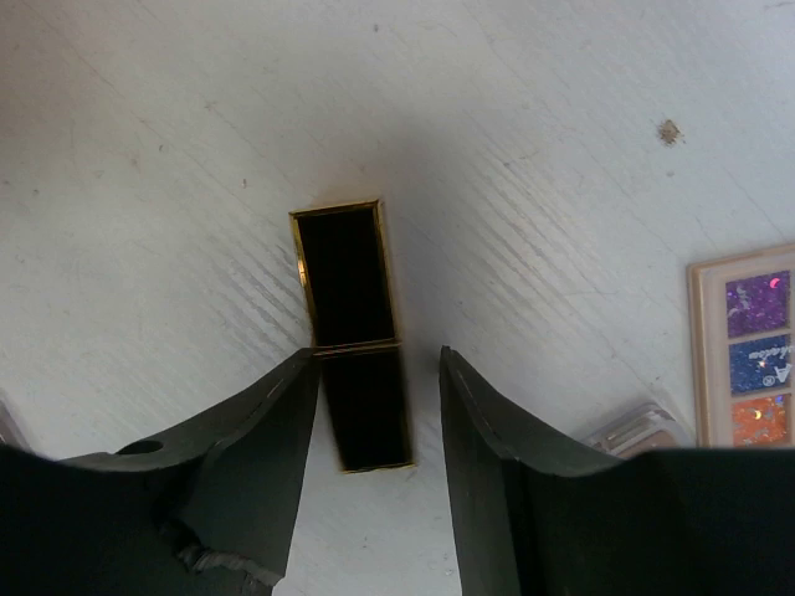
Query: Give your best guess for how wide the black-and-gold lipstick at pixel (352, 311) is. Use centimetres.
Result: I'd say 2.6 cm.
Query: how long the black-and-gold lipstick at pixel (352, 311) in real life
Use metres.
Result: It's about 0.085 m long.
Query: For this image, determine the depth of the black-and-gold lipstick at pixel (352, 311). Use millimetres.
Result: Close to 145 mm.
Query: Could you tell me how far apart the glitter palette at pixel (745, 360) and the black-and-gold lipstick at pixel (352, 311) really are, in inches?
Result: It's about 4.7 in.
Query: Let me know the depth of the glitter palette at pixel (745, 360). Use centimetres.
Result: Looks like 14.3 cm.
